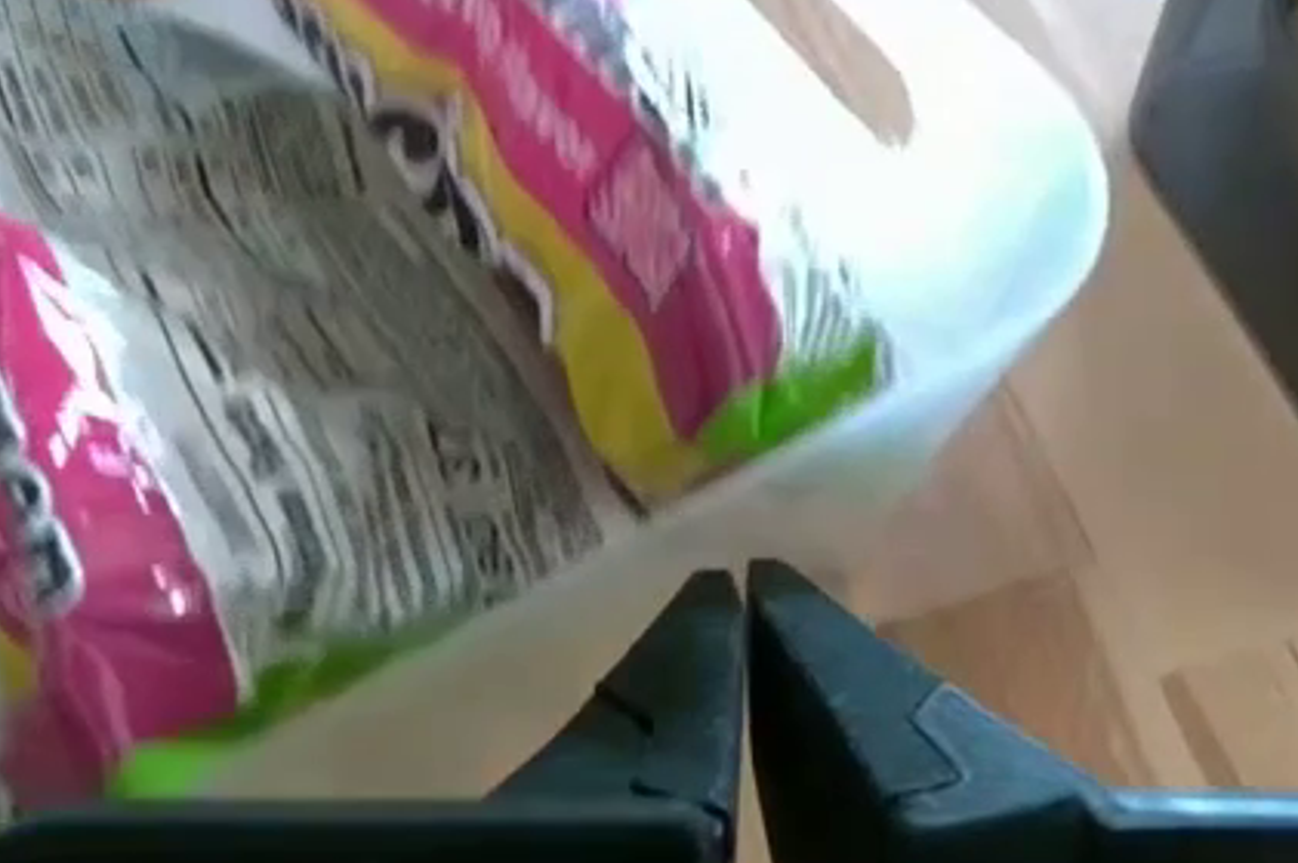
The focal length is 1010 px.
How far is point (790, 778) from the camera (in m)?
0.080
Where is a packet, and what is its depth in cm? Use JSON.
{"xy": [550, 130], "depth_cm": 12.9}
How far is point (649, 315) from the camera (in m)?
0.125
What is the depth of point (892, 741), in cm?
6.6
